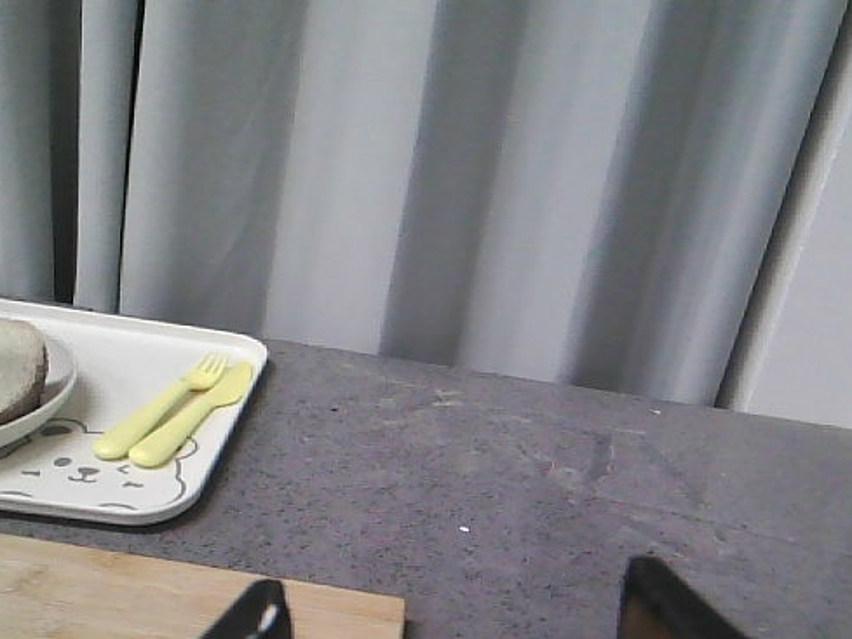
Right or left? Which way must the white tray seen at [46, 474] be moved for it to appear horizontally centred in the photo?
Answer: Right.
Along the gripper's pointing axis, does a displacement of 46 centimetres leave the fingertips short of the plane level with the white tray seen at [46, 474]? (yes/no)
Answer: No.
